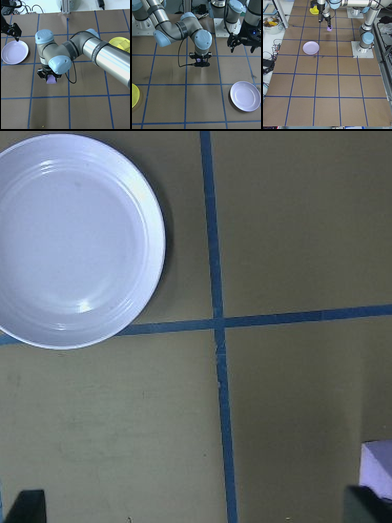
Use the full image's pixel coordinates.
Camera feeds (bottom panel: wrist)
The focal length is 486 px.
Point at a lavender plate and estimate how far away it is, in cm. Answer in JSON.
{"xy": [62, 238], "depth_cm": 47.5}
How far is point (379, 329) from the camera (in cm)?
45.8
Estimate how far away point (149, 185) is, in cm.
46.6
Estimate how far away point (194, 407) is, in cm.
47.9
